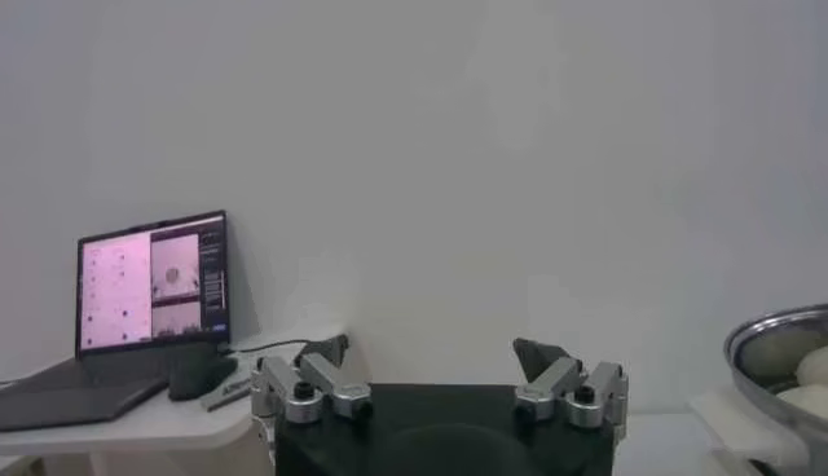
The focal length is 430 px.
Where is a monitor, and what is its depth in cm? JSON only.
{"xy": [150, 267], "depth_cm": 85.8}
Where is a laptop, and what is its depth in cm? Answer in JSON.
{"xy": [153, 307], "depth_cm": 84.0}
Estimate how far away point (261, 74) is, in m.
0.81
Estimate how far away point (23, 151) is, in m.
0.96
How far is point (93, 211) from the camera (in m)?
0.93
